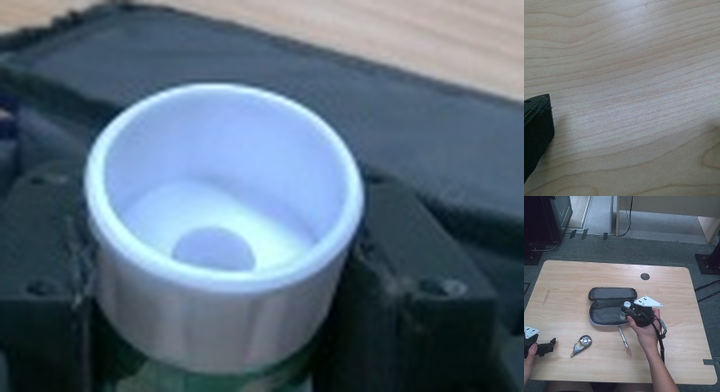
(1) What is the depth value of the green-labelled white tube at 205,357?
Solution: 3.3 inches
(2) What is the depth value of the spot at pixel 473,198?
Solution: 8.2 inches
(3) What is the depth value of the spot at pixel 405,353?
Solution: 3.0 inches
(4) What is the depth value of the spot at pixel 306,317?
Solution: 3.3 inches
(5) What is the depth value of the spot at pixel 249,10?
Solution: 13.7 inches
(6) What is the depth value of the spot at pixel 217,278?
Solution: 3.1 inches
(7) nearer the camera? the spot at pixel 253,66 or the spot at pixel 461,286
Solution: the spot at pixel 461,286
